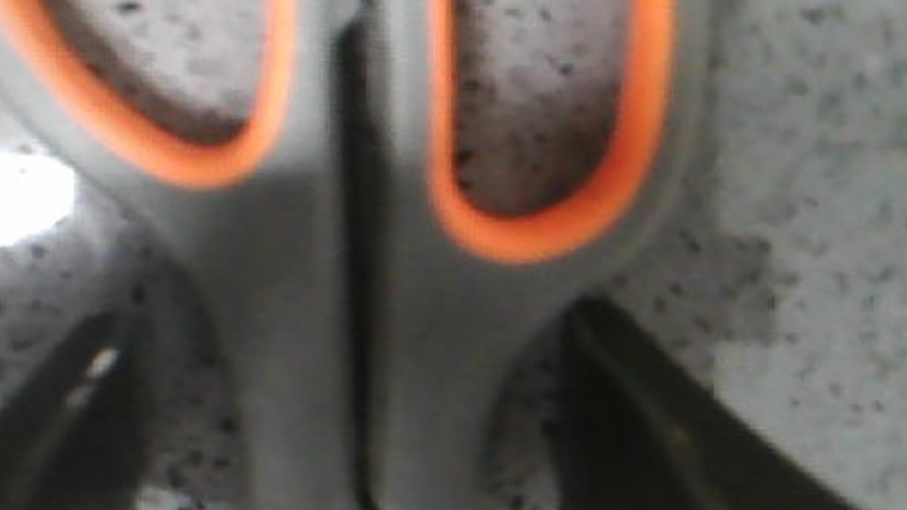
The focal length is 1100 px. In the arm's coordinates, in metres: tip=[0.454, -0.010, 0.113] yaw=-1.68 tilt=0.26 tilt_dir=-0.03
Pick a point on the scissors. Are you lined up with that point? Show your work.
Scissors: at (250, 207)
Going straight down, the gripper lands at: (351, 392)
Offset right in the picture ≈ -0.010 m
Offset up in the picture ≈ 0.020 m
Picture right, in the arm's axes = (cos(yaw), sin(yaw)) = (cos(-1.68), sin(-1.68)) = (-0.109, -0.994)
Picture up, in the arm's axes = (-sin(yaw), cos(yaw)) = (0.994, -0.109)
Move = offset right × picture right + offset up × picture up = -0.010 × (-0.109, -0.994) + 0.020 × (0.994, -0.109) = (0.021, 0.008) m
Goal = tip + move = (0.454, -0.010) + (0.021, 0.008) = (0.475, -0.002) m
Distance to move = √(0.021² + 0.008²) = 0.022 m
Lined up (within 0.02 m)? 0.022 ≥ 0.02, so no
